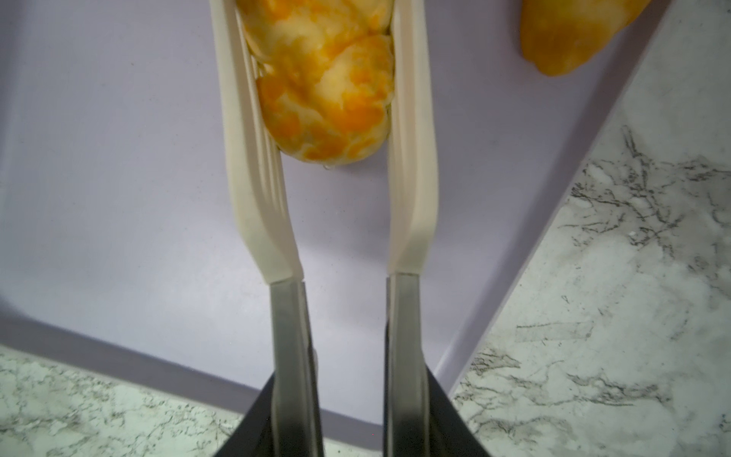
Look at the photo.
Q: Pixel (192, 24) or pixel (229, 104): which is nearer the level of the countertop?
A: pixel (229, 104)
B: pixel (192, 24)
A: B
